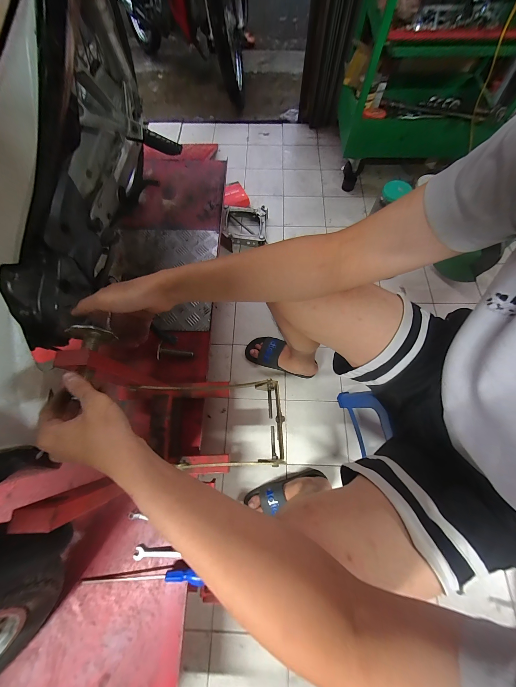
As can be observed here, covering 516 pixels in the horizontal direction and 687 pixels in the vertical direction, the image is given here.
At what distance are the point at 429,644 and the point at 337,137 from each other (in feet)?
5.790

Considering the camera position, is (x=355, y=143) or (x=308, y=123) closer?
(x=355, y=143)

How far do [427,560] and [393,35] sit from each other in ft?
4.146

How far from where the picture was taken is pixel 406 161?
1075 mm

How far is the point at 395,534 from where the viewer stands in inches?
10.72

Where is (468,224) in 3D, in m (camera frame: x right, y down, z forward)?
(0.182, -0.103, 0.196)

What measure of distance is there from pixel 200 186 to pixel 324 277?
0.827m

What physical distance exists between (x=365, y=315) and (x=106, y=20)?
0.712m

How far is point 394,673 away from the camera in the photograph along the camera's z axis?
0.480 feet

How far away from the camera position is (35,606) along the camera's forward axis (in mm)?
380

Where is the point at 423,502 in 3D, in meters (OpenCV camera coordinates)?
(0.222, 0.214, 0.304)

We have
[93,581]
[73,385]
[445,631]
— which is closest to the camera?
[445,631]

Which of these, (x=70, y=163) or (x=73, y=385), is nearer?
(x=73, y=385)

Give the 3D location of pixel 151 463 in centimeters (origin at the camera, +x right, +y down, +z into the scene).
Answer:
(-10.7, 12.1, 23.0)

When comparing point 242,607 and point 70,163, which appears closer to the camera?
point 242,607

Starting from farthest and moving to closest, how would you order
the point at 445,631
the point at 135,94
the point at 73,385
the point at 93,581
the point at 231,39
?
the point at 231,39, the point at 135,94, the point at 93,581, the point at 73,385, the point at 445,631

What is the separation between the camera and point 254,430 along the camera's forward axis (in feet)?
2.476

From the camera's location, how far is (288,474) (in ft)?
2.334

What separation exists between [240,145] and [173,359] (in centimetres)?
125.0

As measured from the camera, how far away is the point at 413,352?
0.387 m

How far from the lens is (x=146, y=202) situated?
0.836 m

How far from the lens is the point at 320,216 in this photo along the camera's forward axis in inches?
41.72

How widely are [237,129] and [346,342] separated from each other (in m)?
1.446
